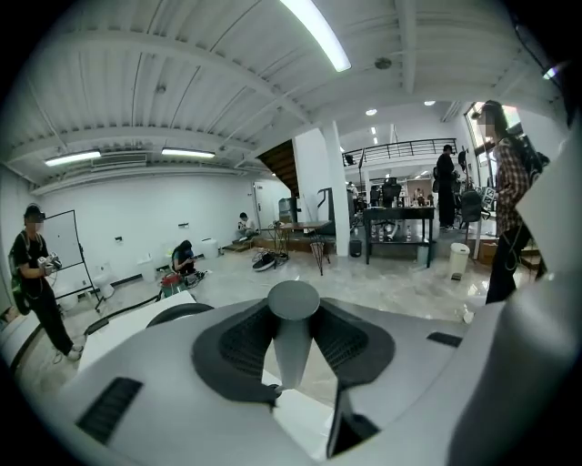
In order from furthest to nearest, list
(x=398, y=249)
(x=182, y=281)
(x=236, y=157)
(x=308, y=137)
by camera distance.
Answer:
(x=236, y=157) → (x=308, y=137) → (x=398, y=249) → (x=182, y=281)

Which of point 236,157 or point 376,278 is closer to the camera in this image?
point 376,278

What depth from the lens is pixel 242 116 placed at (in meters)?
2.16

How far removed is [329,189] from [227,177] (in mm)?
3684

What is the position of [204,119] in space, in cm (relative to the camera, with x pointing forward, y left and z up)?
(192.1, 166.7, 214.9)

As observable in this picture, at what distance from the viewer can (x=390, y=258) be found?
212.4cm

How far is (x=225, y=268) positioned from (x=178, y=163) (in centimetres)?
346.6

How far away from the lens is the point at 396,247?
7.673 feet

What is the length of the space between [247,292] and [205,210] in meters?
3.42

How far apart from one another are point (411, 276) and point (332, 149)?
8.228 feet

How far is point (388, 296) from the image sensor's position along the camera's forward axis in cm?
125.7

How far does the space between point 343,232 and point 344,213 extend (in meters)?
0.37

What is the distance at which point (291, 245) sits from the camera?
344.2 centimetres

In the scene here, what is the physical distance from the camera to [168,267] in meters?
2.98

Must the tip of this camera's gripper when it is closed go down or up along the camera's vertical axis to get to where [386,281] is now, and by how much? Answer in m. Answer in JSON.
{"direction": "down", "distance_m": 0.590}

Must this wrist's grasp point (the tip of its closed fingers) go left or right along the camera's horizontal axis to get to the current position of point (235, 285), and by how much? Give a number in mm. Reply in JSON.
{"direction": "left", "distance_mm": 908}

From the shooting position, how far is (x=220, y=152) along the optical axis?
3.25m

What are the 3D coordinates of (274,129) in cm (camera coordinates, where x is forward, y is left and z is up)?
(284.8, 41.8, 246.5)

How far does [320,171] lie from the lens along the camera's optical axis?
11.291ft

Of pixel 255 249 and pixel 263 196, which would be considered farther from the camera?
pixel 263 196

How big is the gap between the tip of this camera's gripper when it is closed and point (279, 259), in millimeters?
2697

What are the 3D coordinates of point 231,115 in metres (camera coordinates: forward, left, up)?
(2.029, 1.145, 2.233)

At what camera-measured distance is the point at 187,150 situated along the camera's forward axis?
2.28m

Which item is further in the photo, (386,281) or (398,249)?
(398,249)

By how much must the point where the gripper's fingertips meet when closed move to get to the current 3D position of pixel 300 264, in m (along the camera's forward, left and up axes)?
(2.440, -0.160, -0.556)

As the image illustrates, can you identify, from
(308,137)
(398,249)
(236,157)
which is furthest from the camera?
(236,157)

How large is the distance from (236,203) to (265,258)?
3168mm
